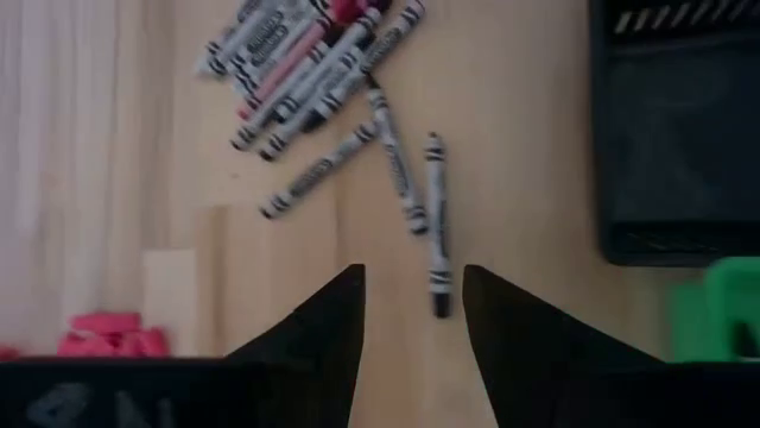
If someone blew on the green basket near (x=714, y=304) from the side facing the middle of the photo, which way would it drift in the image, left or right?
=> right
If a divider were set up midway between the grey-silver crayon near (x=434, y=149) and the grey crayon near (x=283, y=201), which compartment would the grey-silver crayon near (x=434, y=149) end up in, from the camera's view: right or left?
=> right
In a horizontally mirrored copy of this shot, the grey crayon near (x=283, y=201) sits on which side of the grey-silver crayon near (x=434, y=149), right or left?
=> right
Sorting the image centre and the green basket near (x=714, y=304) by x descending, which comes first, the object or the centre?
=> the object
